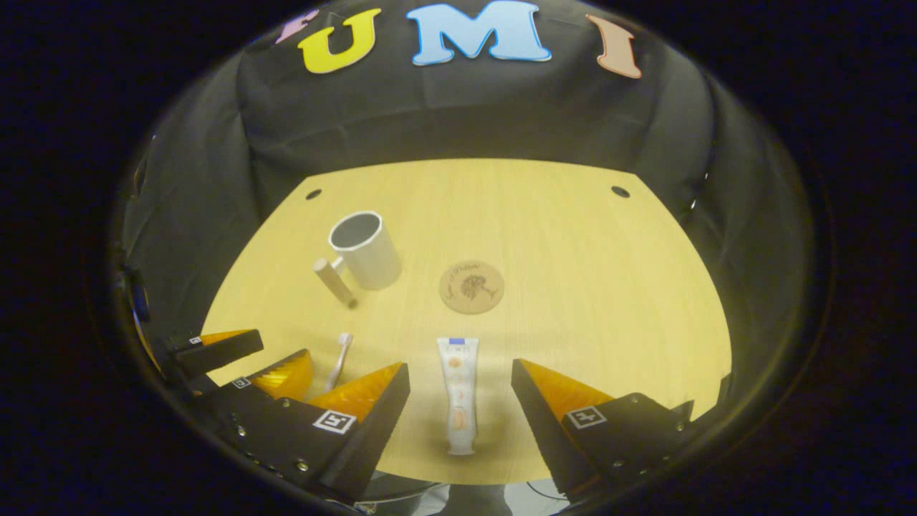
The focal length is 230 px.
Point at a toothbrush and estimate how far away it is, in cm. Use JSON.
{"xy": [345, 339], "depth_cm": 27.3}
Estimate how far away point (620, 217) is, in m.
0.412
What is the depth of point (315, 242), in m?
0.423
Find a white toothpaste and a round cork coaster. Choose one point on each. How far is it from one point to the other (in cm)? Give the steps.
White toothpaste: at (456, 348), depth ~ 25.8 cm
Round cork coaster: at (473, 280), depth ~ 33.2 cm
Gap across the image ~ 9.1 cm
Depth gap = 33.2 - 25.8 = 7.4 cm
Total distance = sqrt(gap across the image**2 + depth gap**2) = sqrt(9.1**2 + 7.4**2) = 11.7 cm
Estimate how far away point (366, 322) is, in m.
0.299
